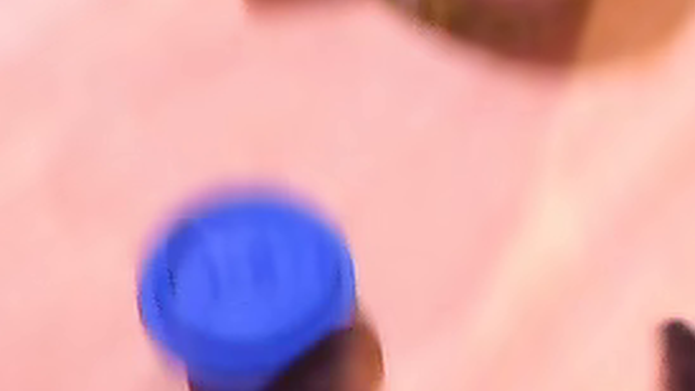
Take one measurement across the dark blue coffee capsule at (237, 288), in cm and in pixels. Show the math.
Physical span ≈ 3.4 cm
Edges: (161, 345), (329, 222)
Span in pixels = √((329 − 161)² + (345 − 222)²) = 208 px
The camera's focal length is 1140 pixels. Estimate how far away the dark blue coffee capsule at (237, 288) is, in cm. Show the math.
Distance from the camera = focal length × physical span ÷ span in pixels = 1140 × 3.4 ÷ 208 = 18.6 cm
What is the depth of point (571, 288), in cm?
24.2
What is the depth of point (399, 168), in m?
0.25
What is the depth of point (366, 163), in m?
0.25
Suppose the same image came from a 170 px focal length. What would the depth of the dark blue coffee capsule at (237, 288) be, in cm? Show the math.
Distance from the camera = focal length × physical span ÷ span in pixels = 170 × 3.4 ÷ 208 = 2.8 cm
